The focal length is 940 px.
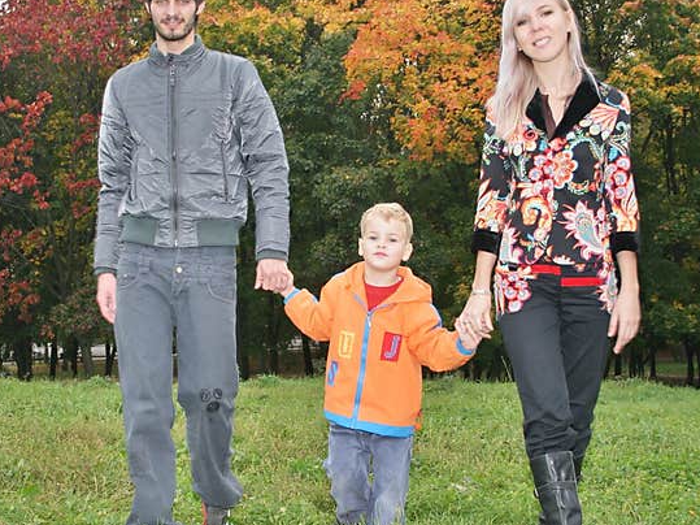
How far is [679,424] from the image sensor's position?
11.2 meters

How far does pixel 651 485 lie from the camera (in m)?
7.36

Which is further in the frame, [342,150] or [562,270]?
[342,150]

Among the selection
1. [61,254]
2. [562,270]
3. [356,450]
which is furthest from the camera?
[61,254]

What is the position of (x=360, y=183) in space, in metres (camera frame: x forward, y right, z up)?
(21.38, 0.22, 1.78)

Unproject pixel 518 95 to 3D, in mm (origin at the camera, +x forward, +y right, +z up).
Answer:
(4726, 826, 820)

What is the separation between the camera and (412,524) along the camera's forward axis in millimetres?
5339

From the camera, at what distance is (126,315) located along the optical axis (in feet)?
16.2

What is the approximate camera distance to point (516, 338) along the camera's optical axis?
4.56 metres

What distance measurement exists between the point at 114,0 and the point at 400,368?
67.9 feet

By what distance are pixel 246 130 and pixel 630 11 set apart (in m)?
20.6

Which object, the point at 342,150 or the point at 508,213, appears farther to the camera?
the point at 342,150

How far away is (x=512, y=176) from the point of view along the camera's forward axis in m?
4.72

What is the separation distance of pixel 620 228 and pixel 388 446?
5.82 feet

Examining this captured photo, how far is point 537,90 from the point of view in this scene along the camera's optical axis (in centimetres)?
475

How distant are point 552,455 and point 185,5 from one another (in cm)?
301

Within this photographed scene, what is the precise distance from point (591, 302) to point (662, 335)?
22813mm

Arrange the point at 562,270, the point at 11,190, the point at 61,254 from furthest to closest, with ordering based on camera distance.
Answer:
the point at 61,254 > the point at 11,190 > the point at 562,270

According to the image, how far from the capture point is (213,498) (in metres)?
5.15

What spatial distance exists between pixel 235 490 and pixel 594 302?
7.20 ft

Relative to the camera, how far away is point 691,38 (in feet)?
80.2

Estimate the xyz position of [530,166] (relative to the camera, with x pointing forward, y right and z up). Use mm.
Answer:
(4647, 870, 461)
